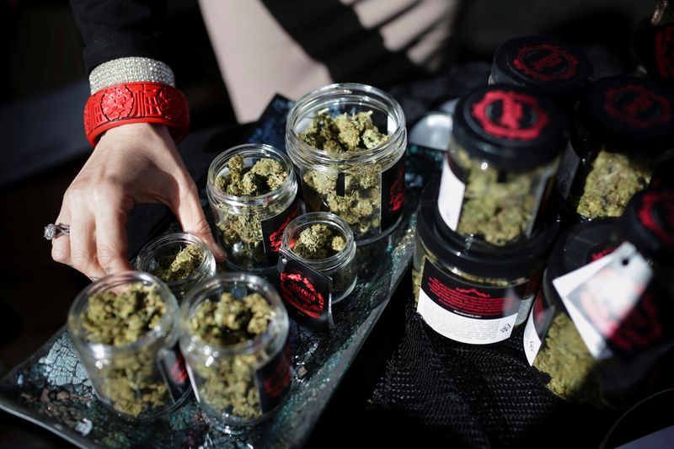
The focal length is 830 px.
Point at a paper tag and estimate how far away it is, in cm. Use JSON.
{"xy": [605, 297], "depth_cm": 48.1}
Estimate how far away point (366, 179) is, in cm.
61.2
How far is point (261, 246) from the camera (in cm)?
61.7
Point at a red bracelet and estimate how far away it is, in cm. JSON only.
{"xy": [136, 109], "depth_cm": 62.3}
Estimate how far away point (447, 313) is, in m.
0.56
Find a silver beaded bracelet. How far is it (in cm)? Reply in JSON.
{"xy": [130, 72], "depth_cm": 63.9}
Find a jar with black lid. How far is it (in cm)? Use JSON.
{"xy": [473, 279], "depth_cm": 53.1}
